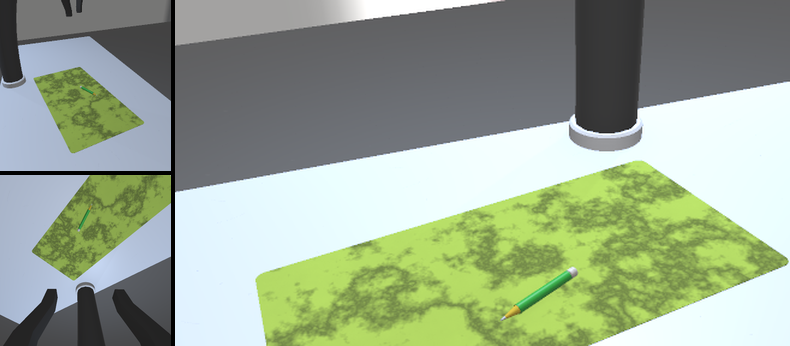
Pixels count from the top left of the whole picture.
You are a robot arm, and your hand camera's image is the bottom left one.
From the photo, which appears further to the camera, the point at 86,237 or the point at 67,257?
the point at 67,257

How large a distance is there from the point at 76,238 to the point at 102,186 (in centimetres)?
16.0

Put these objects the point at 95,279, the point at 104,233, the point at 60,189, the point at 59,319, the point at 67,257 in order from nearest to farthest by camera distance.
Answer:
the point at 60,189, the point at 104,233, the point at 67,257, the point at 95,279, the point at 59,319

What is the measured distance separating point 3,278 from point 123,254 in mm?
513

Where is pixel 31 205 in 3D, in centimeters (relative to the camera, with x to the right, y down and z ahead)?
(-16.0, -16.2, 27.5)

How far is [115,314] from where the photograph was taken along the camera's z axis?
2312 millimetres

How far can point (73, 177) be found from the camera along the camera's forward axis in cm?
25.6

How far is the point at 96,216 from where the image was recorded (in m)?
0.312

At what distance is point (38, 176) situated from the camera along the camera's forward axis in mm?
245

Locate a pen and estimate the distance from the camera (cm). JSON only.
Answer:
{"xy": [84, 218], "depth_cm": 30.2}

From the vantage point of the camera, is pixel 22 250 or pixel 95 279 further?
pixel 95 279

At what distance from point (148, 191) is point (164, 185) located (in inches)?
1.62

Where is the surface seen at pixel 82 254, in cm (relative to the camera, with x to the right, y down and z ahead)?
(-1.4, -2.1, 37.7)

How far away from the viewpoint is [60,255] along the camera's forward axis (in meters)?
0.369

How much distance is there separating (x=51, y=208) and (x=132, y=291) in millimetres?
2041

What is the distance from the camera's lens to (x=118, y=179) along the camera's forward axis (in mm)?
270

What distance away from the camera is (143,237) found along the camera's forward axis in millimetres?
365

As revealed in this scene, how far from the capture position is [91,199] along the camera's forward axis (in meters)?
0.286
